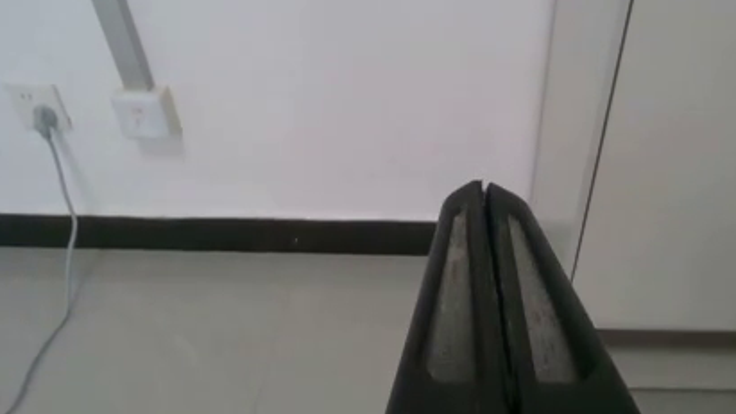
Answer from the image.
Q1. What margin of depth does pixel <6, 352> have over pixel <692, 24>?
[A] 10.4 centimetres
[B] 105.9 centimetres
[C] 48.9 centimetres
[D] 22.6 centimetres
A1. C

Q2. Give me the depth of pixel <113, 275>.
[A] 107.0 centimetres
[B] 64.1 centimetres
[C] 38.4 centimetres
[D] 23.0 centimetres
A2. A

Q3. How much distance lies between pixel <692, 24> and pixel <6, 352>, point to point?
[A] 105.0 centimetres
[B] 156.9 centimetres
A3. A

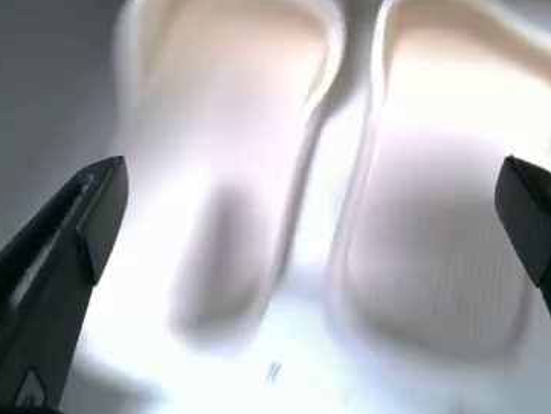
Q4. Give me the depth of pixel <165, 190>.
[A] 18.4 centimetres
[B] 11.5 centimetres
[C] 7.2 centimetres
[D] 4.5 centimetres
A4. A

Q5. How much distance lies between pixel <128, 309> and pixel <9, 268>, point to point?
[A] 8.0 centimetres
[B] 3.8 centimetres
[C] 2.6 centimetres
[D] 5.5 centimetres
A5. A

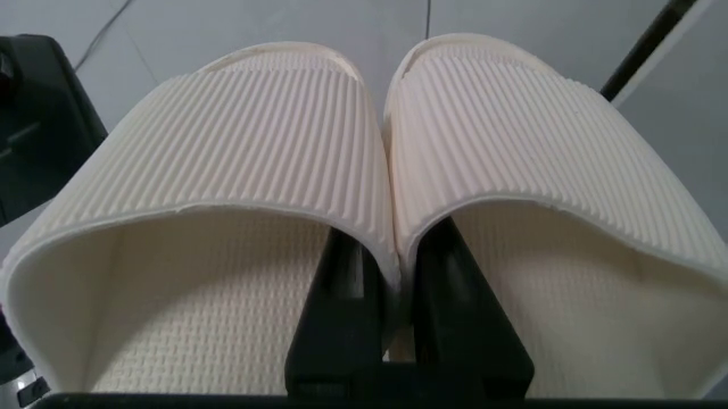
Q6. Give me the depth of pixel <175, 66>.
[A] 94.0 centimetres
[B] 201.3 centimetres
A6. A

Q7. How much distance lies between pixel <721, 39> and pixel <175, 66>, point to point?
[A] 57.0 centimetres
[B] 102.3 centimetres
A7. B

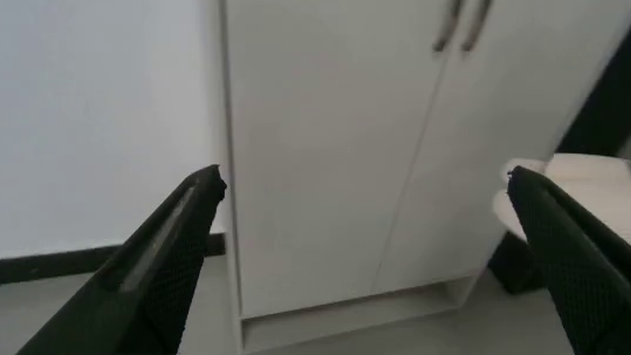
Q8. Give me the depth of pixel <444, 52>.
[A] 91.2 centimetres
[B] 25.4 centimetres
[C] 48.1 centimetres
[D] 13.4 centimetres
A8. C

Q9. How much distance lies between pixel <119, 13> and pixel <333, 281>, point to point?
[A] 28.5 centimetres
[B] 58.0 centimetres
[C] 20.0 centimetres
[D] 40.7 centimetres
A9. B

